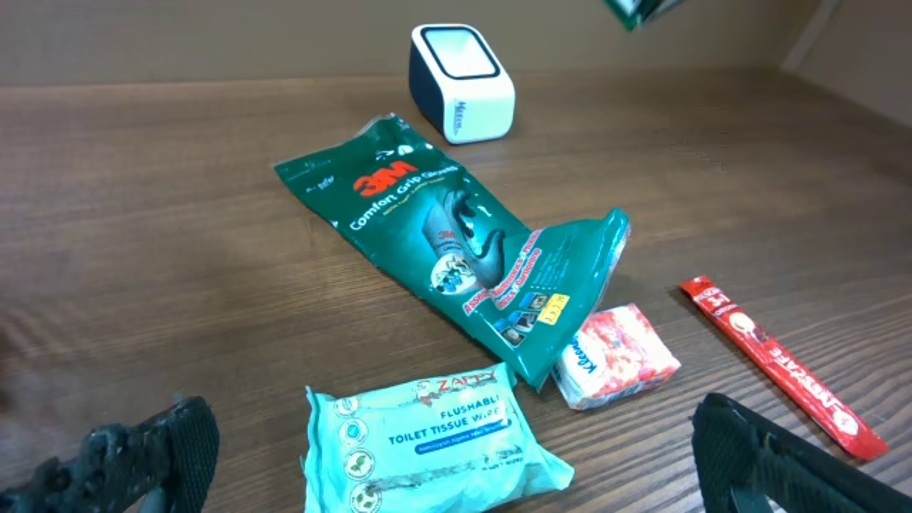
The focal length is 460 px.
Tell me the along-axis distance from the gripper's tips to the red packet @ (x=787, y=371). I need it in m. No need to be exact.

Something like 0.18 m.

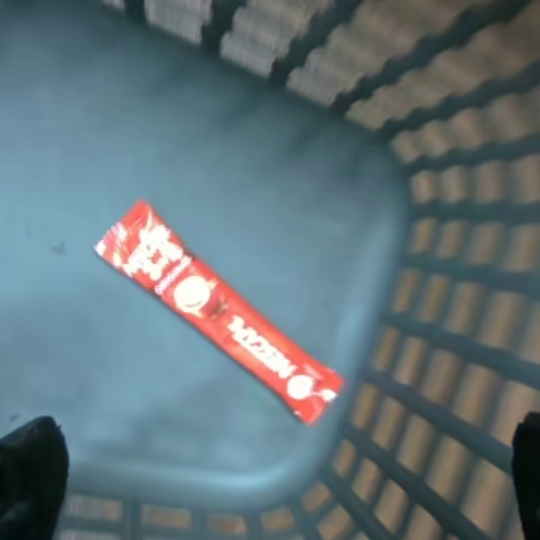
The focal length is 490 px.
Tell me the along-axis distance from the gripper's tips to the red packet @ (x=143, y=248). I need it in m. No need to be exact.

Something like 0.16 m.

